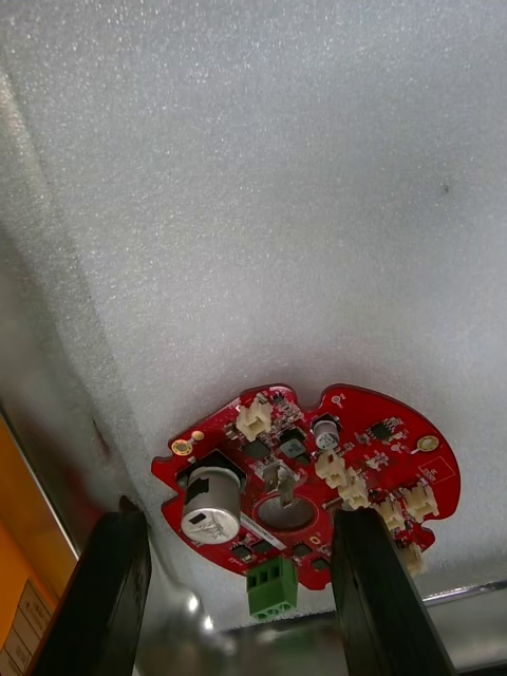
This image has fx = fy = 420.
Q: How far are the round red circuit board @ (306, 475) and pixel (353, 79) from each other?
A: 4.2 in
Q: Tell me how far into the scene pixel (184, 130) sits, measured from the camera.
A: 3.8 in
Q: I'd like the distance from the camera to the round red circuit board @ (306, 475).
A: 4.9 in
Q: What depth would a depth sensor at the camera report for pixel (200, 444)?
A: 4.7 in
